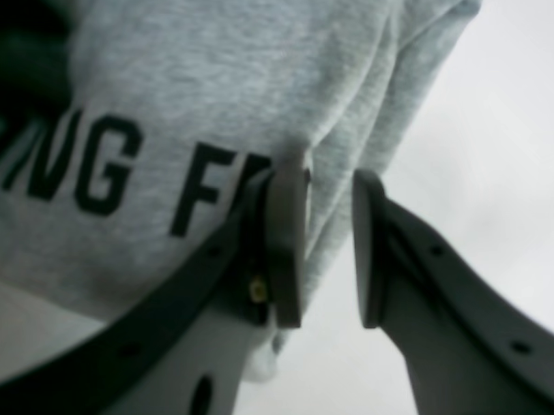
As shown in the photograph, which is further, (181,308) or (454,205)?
(454,205)

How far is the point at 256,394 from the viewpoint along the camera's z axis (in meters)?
0.178

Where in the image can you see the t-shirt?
(216, 51)

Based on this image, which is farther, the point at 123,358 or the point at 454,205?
the point at 454,205

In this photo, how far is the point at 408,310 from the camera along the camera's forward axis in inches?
3.03

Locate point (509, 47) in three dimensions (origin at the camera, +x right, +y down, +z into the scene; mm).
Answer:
(106, -74, 160)

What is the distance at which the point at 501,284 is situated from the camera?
16.4 centimetres

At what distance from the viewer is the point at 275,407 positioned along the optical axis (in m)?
0.177

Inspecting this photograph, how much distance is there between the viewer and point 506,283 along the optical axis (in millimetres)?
164

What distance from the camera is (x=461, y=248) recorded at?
16.6cm

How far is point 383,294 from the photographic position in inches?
3.56

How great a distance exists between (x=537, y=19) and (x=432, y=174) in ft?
0.281

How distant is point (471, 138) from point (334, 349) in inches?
4.63

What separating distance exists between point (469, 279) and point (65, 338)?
0.183m

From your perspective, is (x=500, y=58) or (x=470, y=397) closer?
(x=470, y=397)

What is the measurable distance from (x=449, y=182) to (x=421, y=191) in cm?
1.3

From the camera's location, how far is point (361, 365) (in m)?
0.172

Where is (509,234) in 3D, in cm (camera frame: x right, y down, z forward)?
(11.0, 1.2, 16.3)
